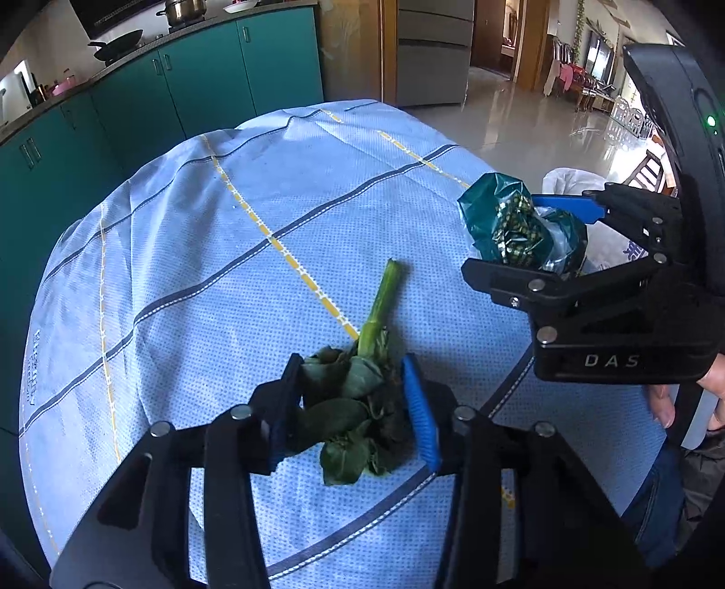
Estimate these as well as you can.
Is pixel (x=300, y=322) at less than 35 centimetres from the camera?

yep

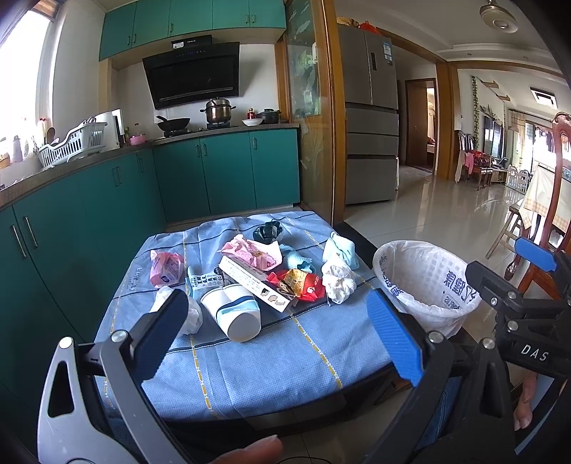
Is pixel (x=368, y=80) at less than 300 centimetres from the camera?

yep

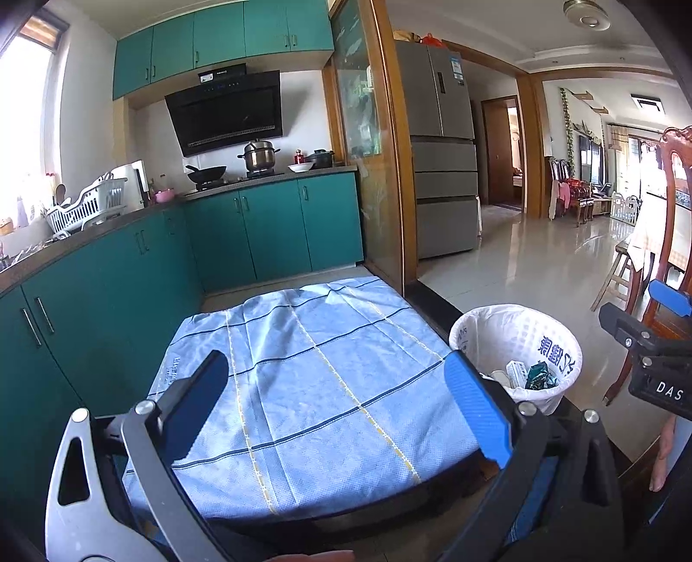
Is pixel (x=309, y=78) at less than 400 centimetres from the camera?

yep

